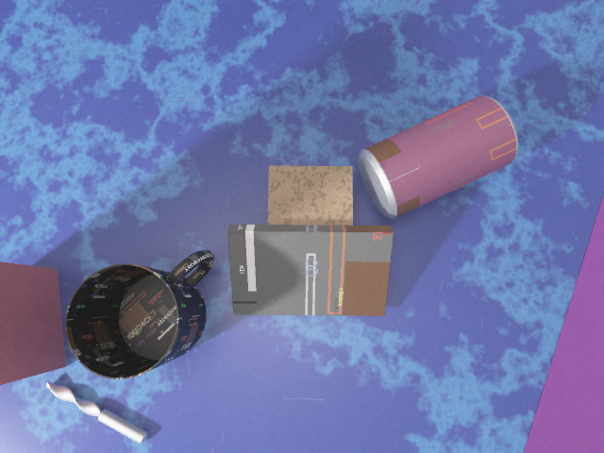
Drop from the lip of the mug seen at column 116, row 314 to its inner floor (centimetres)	9.2
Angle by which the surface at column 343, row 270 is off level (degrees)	36
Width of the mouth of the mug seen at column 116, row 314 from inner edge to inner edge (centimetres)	7.7
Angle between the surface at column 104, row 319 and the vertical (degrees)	0
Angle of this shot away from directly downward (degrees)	9
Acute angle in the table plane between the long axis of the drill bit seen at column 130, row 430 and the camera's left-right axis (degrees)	27
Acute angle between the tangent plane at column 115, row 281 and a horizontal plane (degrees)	90
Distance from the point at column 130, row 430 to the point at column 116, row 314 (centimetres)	9.8
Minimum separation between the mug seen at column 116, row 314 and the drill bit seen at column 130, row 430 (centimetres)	5.1
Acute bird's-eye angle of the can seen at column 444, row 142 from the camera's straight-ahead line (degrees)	65
